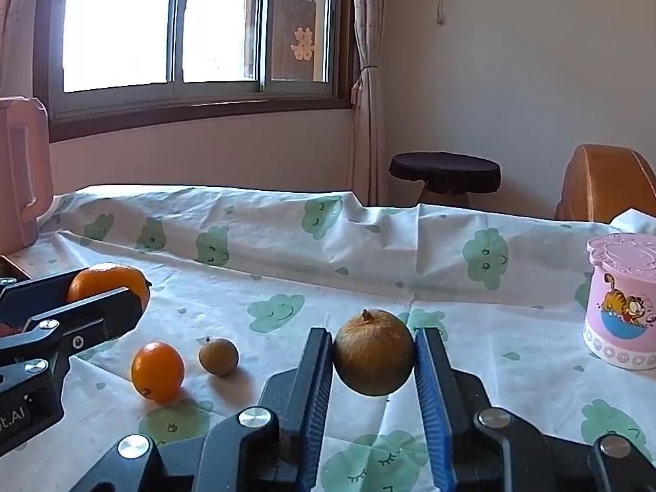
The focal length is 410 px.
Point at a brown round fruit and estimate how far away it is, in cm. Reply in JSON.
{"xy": [376, 353], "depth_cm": 11.0}
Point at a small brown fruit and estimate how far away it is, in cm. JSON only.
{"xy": [218, 356], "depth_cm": 24.6}
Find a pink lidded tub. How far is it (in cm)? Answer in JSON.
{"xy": [639, 310], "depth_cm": 24.1}
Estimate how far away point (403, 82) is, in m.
2.489
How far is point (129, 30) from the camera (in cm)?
118.3
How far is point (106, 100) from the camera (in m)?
1.152
